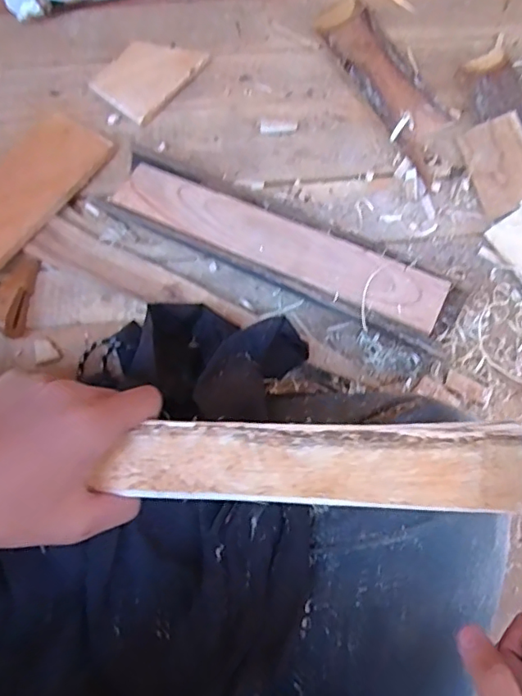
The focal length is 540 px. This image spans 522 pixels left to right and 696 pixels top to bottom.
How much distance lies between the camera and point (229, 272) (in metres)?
0.649

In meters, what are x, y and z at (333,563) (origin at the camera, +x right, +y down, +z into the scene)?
(0.051, 0.146, 0.381)

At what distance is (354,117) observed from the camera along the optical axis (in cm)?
68.6

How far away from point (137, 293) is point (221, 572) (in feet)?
1.132

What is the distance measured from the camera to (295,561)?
0.389 metres

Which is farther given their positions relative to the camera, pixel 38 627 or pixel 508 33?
pixel 508 33

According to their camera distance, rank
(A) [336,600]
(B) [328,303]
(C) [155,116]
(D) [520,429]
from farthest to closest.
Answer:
1. (C) [155,116]
2. (B) [328,303]
3. (A) [336,600]
4. (D) [520,429]

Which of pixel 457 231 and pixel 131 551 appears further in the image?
pixel 457 231

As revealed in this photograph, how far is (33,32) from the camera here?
2.439 ft

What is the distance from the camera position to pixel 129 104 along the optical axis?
0.695m

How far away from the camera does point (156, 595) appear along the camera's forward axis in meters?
0.401

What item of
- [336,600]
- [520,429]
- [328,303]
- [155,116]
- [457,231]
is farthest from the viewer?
[155,116]

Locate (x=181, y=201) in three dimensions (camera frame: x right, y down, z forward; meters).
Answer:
(-0.090, -0.167, 0.612)

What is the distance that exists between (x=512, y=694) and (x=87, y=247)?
0.569 meters

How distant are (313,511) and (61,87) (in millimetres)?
656

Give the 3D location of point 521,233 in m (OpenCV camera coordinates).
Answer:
(0.299, -0.132, 0.597)

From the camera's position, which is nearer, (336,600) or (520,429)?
(520,429)

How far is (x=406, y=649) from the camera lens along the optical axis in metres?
0.365

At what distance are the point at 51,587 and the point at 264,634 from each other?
0.490 ft

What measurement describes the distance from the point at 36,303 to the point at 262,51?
1.482 feet

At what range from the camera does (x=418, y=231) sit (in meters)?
0.641

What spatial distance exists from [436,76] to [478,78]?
0.197 ft

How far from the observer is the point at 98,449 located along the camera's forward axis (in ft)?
0.974
